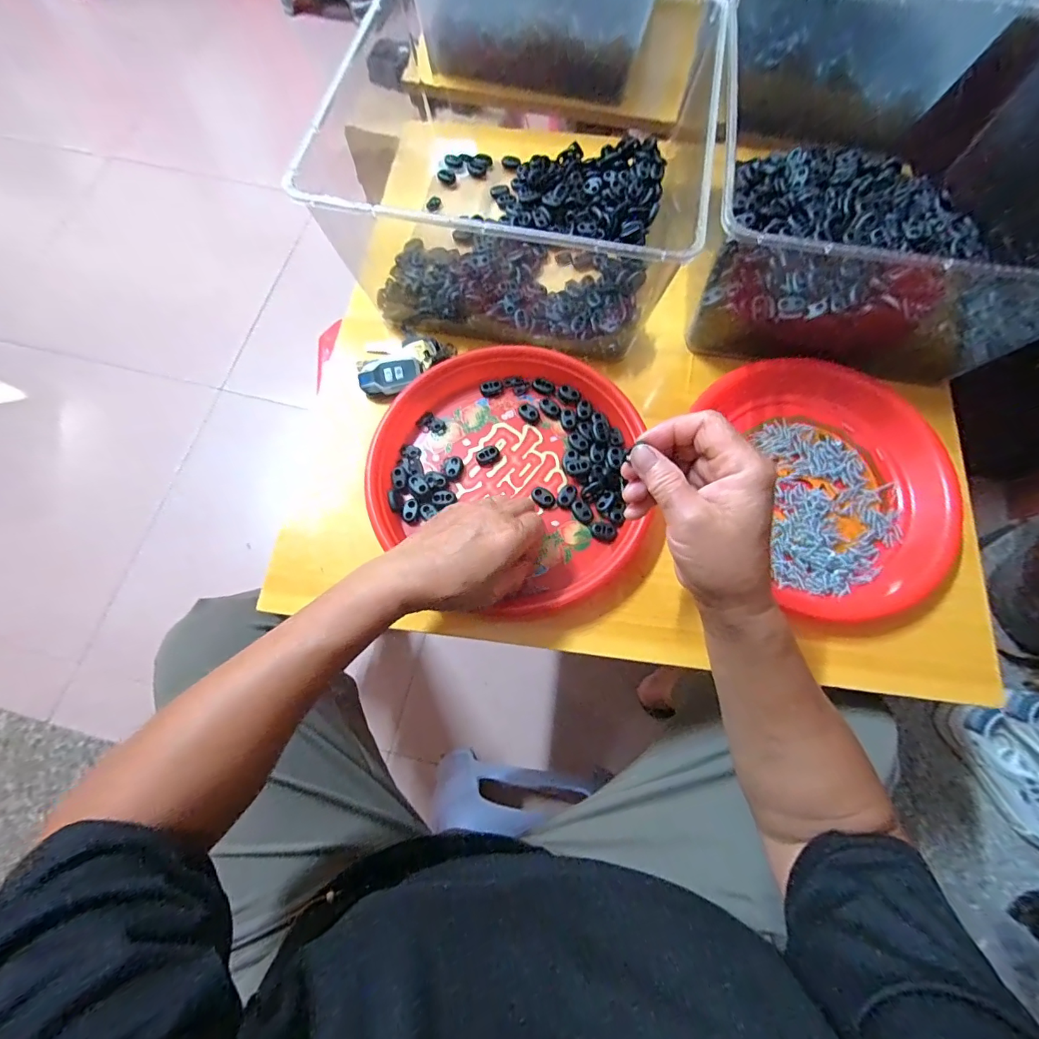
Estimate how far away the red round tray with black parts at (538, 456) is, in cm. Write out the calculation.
Edges: (370, 521), (647, 521)
Actual size ≈ 24.2 cm
Size in pixels = 647 − 370 = 277 px
Focal length ≈ 460 px
Depth = focal length × actual size / size in pixels = 460 × 24.2 / 277 = 40.2 cm
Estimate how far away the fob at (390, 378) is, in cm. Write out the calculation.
Edges: (357, 375), (423, 371)
Actual size ≈ 6.1 cm
Size in pixels = √((423 − 357)² + (375 − 371)²) = 66 px
Depth = focal length × actual size / size in pixels = 460 × 6.1 / 66 = 42.5 cm
